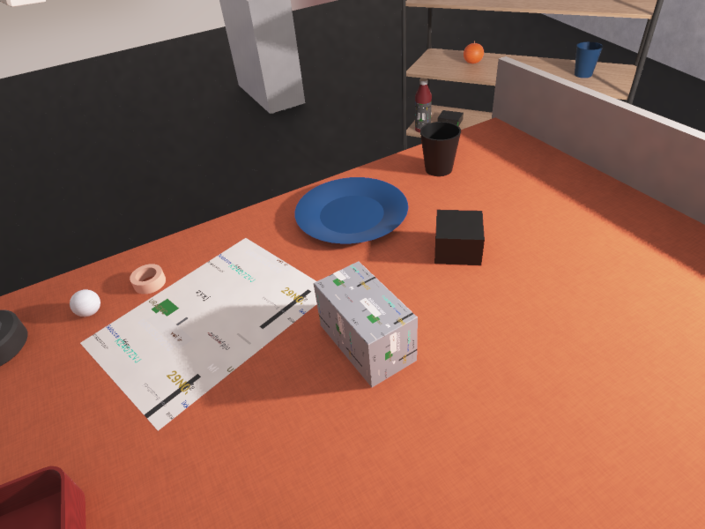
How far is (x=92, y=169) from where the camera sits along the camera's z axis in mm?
2785

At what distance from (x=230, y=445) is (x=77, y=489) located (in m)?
0.159

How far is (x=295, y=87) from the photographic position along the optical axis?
3.136 metres

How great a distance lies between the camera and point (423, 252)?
0.795 m

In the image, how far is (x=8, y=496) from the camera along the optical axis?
1.683ft

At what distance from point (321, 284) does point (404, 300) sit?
144mm

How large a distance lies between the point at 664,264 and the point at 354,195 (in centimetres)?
50.7

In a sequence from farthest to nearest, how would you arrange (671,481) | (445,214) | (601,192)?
(601,192)
(445,214)
(671,481)

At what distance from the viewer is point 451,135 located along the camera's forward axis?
949 millimetres

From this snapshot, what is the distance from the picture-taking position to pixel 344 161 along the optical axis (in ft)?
8.672

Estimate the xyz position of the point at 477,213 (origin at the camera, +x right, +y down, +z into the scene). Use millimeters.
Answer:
(193, -78, 774)

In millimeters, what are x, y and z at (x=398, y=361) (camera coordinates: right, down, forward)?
(57, 118, 613)

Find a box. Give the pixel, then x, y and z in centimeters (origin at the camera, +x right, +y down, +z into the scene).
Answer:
[459, 237], at (15.7, -3.9, 73.4)

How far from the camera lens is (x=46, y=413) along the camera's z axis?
0.621m

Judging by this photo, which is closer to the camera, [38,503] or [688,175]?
[38,503]

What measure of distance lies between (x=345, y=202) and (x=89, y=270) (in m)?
0.446

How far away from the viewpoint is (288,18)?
9.439ft

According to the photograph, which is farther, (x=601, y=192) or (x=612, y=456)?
(x=601, y=192)
